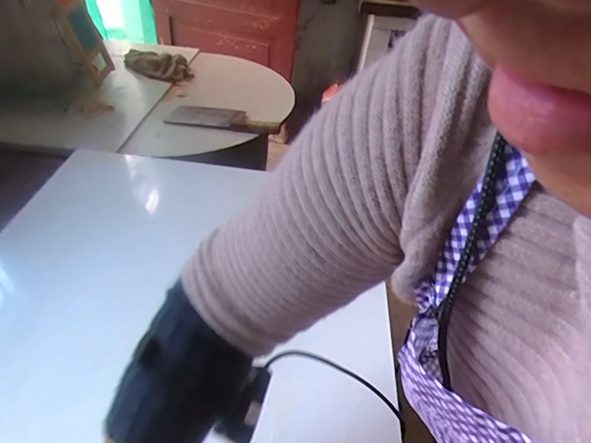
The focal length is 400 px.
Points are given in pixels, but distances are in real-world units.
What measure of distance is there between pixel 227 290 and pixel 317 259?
8.0 centimetres

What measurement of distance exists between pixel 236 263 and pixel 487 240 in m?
0.166

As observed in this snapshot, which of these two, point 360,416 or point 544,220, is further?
point 360,416

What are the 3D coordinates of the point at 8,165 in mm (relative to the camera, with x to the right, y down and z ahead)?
(-585, -115, 820)

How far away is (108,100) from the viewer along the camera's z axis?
3.551 feet

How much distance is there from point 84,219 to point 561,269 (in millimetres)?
704

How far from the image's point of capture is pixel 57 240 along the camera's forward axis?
66.6 cm

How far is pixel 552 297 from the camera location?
0.178 metres

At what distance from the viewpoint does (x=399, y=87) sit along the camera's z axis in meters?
0.193

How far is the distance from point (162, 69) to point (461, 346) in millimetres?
1227

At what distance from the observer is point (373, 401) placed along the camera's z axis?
18.82 inches

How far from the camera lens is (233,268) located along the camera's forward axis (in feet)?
0.938

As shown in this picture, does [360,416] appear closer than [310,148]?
No

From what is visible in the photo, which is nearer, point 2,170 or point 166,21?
point 2,170

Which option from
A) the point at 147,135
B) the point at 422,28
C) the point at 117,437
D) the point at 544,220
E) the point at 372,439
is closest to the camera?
the point at 544,220

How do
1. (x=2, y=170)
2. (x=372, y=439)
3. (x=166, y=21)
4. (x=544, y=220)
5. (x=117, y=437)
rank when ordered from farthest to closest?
(x=166, y=21) > (x=2, y=170) > (x=372, y=439) > (x=117, y=437) > (x=544, y=220)

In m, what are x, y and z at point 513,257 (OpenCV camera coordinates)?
(0.099, 0.016, 0.182)

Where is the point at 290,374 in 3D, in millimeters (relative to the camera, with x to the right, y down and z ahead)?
(-6, 179, 470)

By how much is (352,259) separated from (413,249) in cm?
4.6

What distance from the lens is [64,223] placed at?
66.6 centimetres

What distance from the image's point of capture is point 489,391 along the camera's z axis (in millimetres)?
224

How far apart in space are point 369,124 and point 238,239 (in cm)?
13.1

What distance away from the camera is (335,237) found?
23.3 cm
